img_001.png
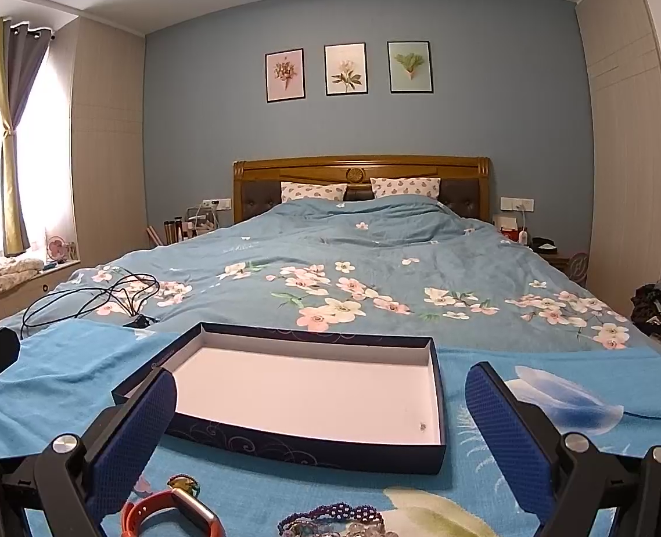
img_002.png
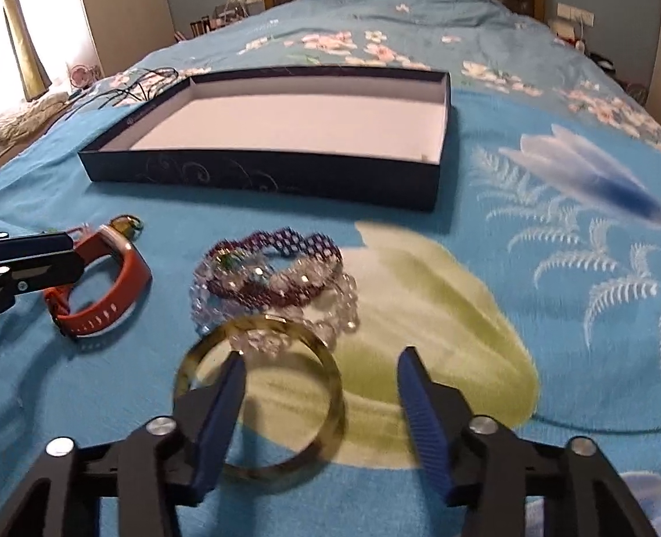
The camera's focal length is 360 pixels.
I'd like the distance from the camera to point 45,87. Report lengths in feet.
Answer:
5.4
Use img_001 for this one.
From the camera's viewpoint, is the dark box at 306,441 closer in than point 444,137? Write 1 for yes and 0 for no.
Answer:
1
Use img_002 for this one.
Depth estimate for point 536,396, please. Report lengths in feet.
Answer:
0.4
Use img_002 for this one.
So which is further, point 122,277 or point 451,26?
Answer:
point 451,26
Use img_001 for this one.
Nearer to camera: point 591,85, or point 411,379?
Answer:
point 411,379
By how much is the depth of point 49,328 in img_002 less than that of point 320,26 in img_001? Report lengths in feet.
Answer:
6.6
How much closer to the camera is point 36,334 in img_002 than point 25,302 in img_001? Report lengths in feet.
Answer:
4.8
